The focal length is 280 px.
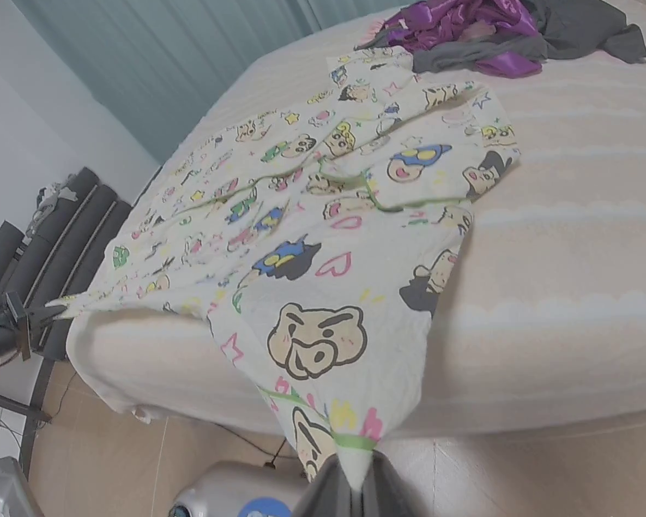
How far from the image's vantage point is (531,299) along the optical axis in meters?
0.147

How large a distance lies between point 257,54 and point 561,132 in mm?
1867

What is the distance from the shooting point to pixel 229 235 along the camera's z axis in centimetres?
31.1

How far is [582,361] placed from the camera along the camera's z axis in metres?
0.127

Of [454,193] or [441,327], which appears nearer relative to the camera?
[441,327]

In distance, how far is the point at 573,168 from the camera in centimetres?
18.6

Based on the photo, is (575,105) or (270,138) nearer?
(575,105)

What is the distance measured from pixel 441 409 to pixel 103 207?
235.0 centimetres

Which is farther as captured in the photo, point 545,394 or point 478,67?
point 478,67

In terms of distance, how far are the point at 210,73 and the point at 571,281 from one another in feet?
7.152

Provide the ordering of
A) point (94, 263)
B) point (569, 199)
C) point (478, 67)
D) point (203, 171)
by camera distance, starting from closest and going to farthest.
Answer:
point (569, 199)
point (478, 67)
point (203, 171)
point (94, 263)

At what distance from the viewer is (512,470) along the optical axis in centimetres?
34.9

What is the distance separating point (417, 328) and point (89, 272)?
215.3 centimetres

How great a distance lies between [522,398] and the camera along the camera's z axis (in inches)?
6.03

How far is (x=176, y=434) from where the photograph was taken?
70.8 centimetres

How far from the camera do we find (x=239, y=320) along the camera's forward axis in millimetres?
139

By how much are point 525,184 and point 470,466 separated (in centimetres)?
49.4

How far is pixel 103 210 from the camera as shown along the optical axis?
5.770 ft

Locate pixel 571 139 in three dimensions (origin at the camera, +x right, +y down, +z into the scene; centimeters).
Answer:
(23.1, -12.5, 20.5)

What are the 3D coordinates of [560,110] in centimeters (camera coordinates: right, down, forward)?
(25.2, -17.4, 23.5)

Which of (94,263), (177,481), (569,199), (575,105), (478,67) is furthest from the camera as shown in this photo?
(94,263)

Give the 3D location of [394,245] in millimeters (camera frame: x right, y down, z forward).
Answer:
(38, -8, 147)

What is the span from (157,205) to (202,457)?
64.7 cm
